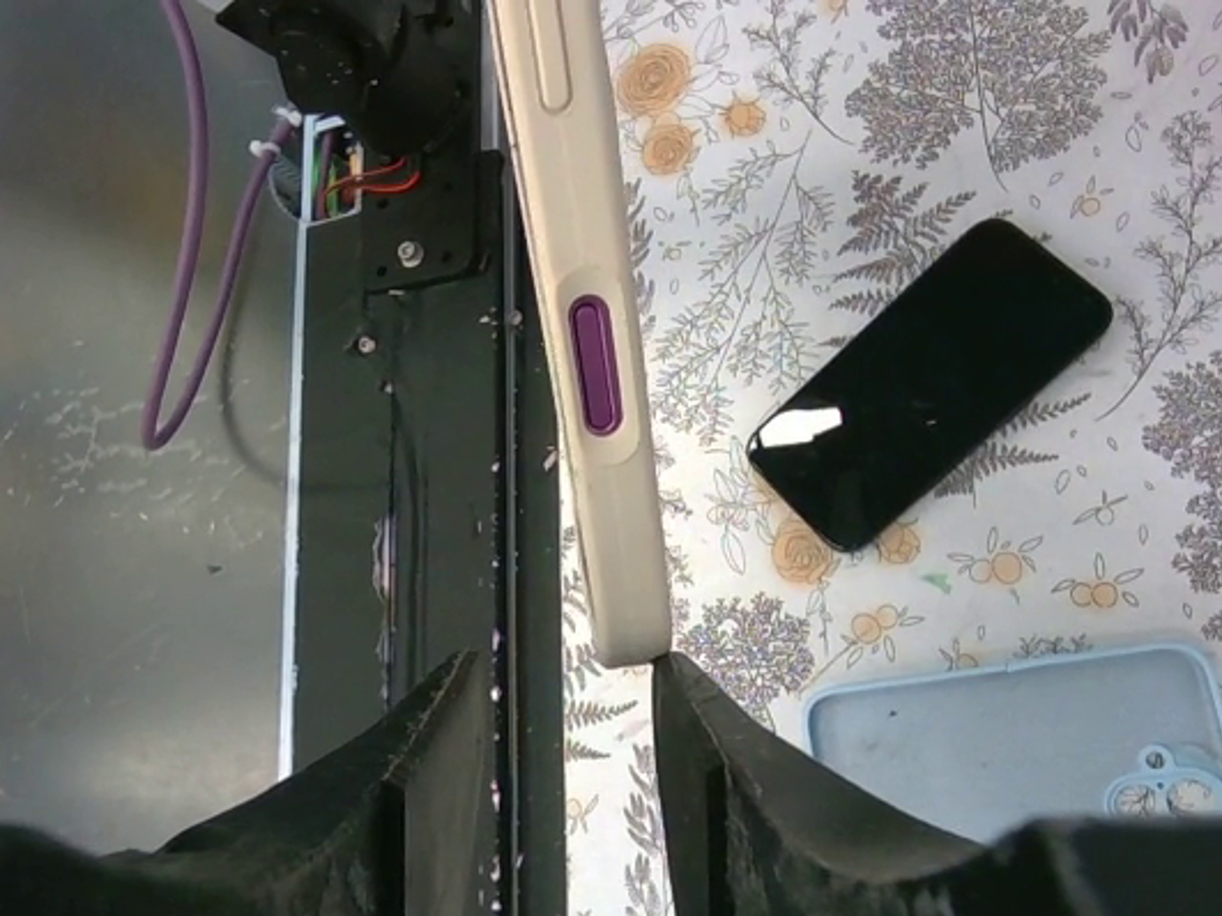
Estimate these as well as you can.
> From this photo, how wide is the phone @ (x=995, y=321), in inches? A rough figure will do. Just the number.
3
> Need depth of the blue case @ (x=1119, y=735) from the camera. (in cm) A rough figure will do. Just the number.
34
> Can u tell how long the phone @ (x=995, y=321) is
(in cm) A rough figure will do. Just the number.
15
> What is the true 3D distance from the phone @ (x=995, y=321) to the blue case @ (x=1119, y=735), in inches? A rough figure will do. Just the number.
7
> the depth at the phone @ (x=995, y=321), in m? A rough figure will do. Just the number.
0.37
